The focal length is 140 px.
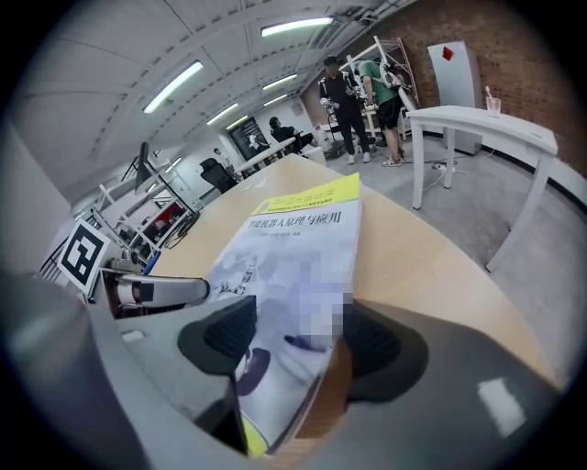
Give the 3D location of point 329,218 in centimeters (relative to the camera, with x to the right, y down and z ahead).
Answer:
(4.1, -1.6, 17.0)

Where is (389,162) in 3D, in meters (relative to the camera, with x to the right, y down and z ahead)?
(1.248, -0.918, 1.570)

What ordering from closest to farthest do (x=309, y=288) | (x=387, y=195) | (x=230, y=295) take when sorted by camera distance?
(x=309, y=288) < (x=230, y=295) < (x=387, y=195)

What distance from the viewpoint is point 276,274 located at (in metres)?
0.14

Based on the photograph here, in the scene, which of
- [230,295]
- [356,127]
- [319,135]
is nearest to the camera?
[230,295]

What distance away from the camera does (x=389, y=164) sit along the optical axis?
1562 millimetres

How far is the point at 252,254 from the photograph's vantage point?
183 millimetres

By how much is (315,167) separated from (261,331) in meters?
0.39

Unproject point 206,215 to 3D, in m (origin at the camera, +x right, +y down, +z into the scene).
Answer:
(-0.416, -0.072, 0.577)

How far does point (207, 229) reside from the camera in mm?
415

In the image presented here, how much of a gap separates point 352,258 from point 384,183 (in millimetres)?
1670

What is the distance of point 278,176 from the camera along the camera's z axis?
1.517 ft

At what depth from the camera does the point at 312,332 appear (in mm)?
88

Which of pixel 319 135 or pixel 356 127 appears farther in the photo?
pixel 319 135

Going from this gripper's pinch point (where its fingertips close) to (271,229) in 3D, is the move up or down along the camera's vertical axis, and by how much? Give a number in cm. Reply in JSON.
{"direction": "up", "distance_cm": 5.4}

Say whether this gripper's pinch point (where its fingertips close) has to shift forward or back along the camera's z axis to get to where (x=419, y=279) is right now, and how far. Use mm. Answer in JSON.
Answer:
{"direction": "back", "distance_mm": 21}

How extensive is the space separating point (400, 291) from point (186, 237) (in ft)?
2.26

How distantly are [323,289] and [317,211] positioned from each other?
0.11m

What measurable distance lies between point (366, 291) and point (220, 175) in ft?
8.30

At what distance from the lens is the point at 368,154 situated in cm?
182.0

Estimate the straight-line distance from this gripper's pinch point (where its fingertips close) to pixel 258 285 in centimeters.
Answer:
5.0

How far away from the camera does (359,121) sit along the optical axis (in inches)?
60.77

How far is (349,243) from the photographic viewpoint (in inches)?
5.15

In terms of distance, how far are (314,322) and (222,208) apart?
0.54m

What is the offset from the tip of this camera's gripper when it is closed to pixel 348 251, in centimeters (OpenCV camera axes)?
(5.5, -3.3, 1.9)

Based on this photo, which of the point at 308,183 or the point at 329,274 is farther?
the point at 308,183

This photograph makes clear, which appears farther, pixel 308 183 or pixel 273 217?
pixel 308 183
